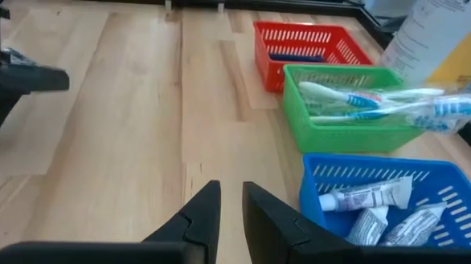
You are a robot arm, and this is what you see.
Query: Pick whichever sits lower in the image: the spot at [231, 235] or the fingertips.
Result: the spot at [231, 235]
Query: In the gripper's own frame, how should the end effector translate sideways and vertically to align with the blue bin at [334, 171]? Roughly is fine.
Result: 11 cm to the right, 5 cm down
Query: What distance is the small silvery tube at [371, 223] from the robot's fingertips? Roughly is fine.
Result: 19 cm
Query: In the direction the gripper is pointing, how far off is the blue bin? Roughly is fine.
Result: 13 cm
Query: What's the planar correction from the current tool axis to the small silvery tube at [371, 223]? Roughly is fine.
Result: 13 cm to the right, 9 cm down
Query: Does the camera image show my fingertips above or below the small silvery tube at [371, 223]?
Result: above
